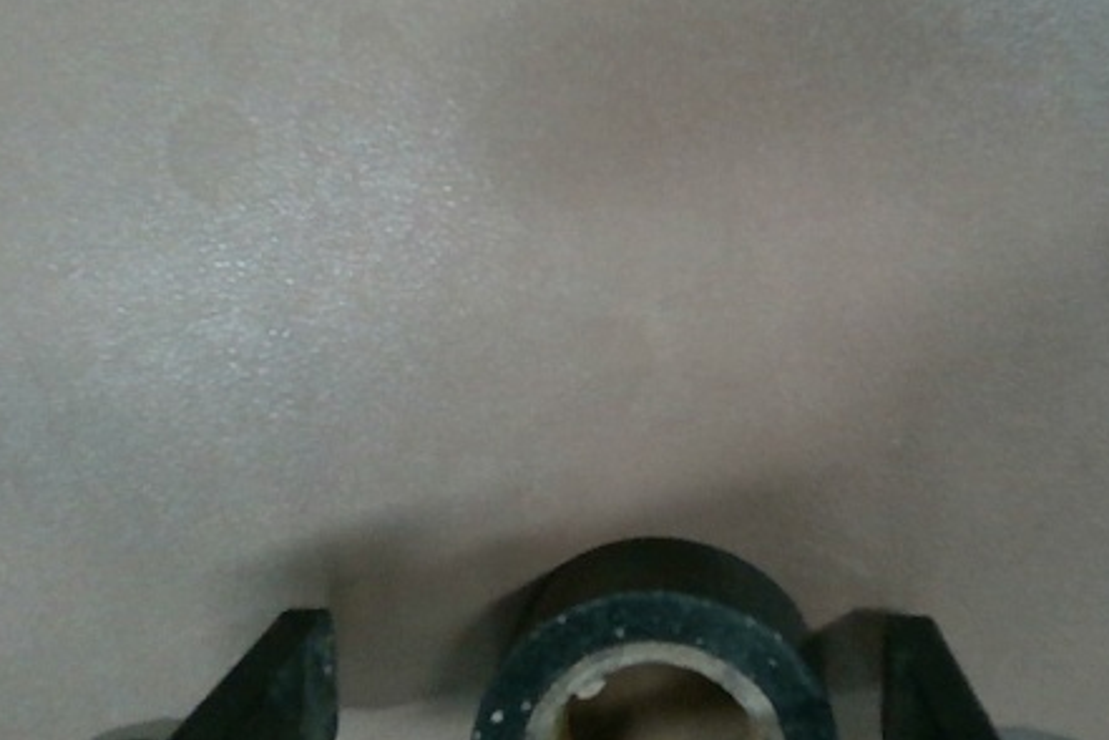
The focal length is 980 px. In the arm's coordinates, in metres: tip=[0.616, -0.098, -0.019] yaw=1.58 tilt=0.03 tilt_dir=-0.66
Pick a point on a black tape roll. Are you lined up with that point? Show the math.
Black tape roll: pixel (662, 602)
Where the gripper would land: (608, 681)
Offset right in the picture ≈ 0.010 m
Offset up in the picture ≈ 0.027 m
Picture right, in the arm's axes = (cos(yaw), sin(yaw)) = (cos(1.58), sin(1.58)) = (-0.009, 1.000)
Picture up, in the arm's axes = (-sin(yaw), cos(yaw)) = (-1.000, -0.009)
Move = offset right × picture right + offset up × picture up = 0.010 × (-0.009, 1.000) + 0.027 × (-1.000, -0.009) = (-0.027, 0.010) m
Goal = tip + move = (0.616, -0.098) + (-0.027, 0.010) = (0.589, -0.088) m
Distance to move = √((-0.027)² + 0.010²) = 0.029 m
Lined up (within 0.02 m)? 0.029 ≥ 0.02, so no
